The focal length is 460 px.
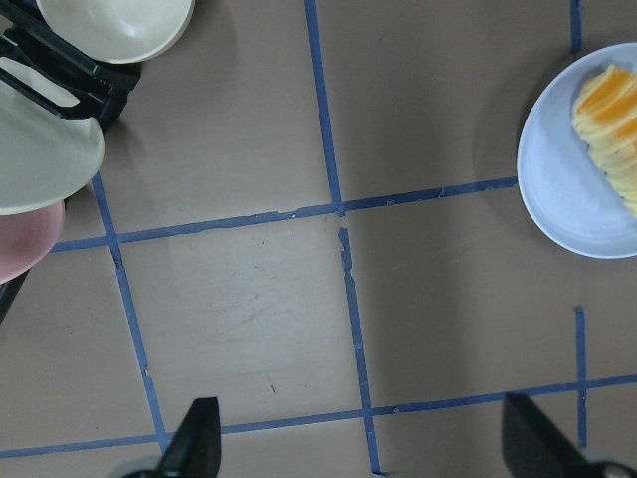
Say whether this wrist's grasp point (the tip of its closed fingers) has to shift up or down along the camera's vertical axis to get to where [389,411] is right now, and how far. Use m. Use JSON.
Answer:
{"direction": "down", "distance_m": 0.139}

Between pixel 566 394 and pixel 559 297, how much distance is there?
0.387ft

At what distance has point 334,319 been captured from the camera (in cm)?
50.0

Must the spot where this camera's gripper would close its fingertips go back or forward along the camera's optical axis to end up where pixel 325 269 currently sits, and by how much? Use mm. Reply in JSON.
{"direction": "forward", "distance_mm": 327}

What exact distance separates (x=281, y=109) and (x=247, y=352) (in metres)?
0.263

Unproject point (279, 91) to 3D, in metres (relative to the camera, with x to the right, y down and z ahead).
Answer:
(-0.042, -0.143, 0.447)

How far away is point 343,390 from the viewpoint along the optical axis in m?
0.519

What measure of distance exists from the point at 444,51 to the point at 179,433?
0.418 metres

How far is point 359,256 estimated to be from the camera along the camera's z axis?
0.484 meters

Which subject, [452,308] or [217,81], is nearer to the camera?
[217,81]

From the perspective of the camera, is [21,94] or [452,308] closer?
[21,94]

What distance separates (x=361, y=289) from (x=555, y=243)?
20.6 centimetres

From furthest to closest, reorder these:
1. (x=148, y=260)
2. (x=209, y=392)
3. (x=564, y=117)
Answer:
(x=209, y=392) → (x=148, y=260) → (x=564, y=117)

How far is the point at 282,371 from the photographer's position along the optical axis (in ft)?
1.691

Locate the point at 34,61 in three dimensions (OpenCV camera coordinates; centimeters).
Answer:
(-26.6, -16.3, 42.3)

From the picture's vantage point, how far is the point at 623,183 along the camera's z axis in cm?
42.9

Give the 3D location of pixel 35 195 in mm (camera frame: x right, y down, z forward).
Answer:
(-228, -34, 365)

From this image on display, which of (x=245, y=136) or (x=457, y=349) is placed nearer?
(x=245, y=136)

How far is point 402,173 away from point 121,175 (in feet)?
0.934

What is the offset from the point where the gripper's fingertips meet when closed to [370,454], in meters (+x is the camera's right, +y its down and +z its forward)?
(0.044, 0.194, 0.377)

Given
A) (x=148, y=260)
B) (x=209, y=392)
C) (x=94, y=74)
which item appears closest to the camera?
(x=94, y=74)

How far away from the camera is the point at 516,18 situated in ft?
1.405

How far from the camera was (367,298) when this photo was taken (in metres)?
0.494

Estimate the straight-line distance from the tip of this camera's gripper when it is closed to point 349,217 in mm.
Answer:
324

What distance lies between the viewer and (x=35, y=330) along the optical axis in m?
0.509

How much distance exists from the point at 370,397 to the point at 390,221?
0.669 feet

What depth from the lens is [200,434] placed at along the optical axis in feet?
0.411
